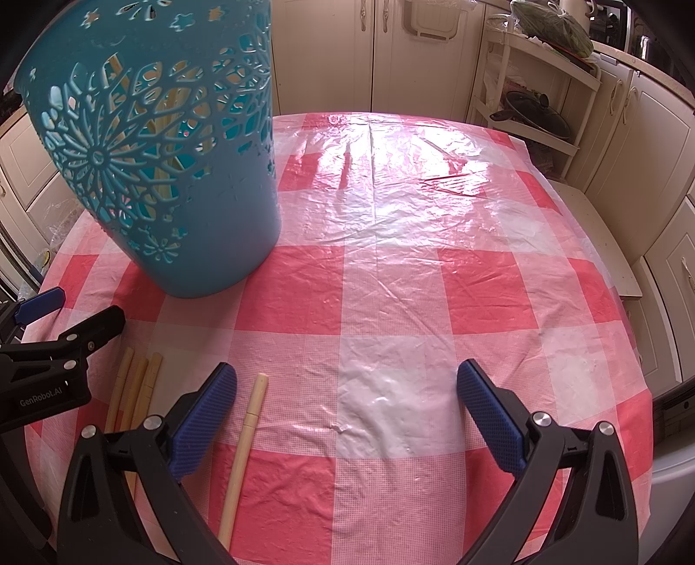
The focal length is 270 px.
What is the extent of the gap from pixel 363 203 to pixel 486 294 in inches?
3.94

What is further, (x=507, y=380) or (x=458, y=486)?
(x=507, y=380)

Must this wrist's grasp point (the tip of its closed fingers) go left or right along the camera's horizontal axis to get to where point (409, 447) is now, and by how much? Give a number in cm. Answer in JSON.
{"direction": "right", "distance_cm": 2.4}

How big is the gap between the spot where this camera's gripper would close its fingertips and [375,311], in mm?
29

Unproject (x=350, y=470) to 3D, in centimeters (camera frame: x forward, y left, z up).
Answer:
(9.0, -0.1, -7.2)

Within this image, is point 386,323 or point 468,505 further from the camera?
point 386,323

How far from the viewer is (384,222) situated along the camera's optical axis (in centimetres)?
16.5

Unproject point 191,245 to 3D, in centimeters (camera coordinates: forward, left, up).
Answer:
(10.4, 7.0, 2.0)

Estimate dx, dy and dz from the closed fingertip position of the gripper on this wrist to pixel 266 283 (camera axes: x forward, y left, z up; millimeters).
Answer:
(12, 45, 41)

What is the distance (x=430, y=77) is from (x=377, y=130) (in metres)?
0.786

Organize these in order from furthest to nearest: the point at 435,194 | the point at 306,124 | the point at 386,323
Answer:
the point at 306,124 > the point at 435,194 > the point at 386,323

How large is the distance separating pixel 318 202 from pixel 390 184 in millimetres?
57

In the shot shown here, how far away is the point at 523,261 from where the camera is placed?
5.77 inches

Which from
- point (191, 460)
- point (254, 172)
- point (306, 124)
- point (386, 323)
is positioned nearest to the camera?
point (191, 460)

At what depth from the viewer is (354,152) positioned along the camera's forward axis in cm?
21.6

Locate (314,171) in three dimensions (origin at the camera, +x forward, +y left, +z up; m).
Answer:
(0.200, 0.027, 0.097)

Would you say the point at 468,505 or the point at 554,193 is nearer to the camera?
the point at 468,505

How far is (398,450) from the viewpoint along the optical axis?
0.308ft

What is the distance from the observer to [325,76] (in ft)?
2.442

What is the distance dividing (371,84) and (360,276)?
970 mm

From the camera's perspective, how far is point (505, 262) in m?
0.146

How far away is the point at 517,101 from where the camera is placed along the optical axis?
57.5cm

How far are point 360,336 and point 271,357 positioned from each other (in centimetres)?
4.3

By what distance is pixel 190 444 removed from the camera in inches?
2.48

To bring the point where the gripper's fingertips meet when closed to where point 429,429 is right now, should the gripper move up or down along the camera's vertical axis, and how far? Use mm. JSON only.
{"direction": "down", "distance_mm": 22}

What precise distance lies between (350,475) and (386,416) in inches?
1.18

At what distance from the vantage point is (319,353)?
120 millimetres
